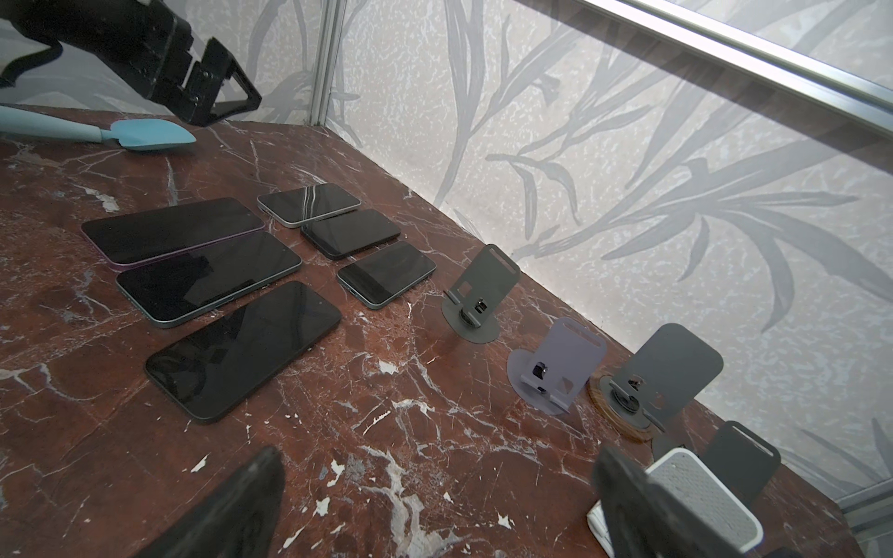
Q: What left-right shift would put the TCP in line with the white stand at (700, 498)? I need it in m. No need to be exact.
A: right: 0.21
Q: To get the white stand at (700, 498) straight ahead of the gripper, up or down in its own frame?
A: down
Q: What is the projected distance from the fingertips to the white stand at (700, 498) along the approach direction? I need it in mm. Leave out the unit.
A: 81
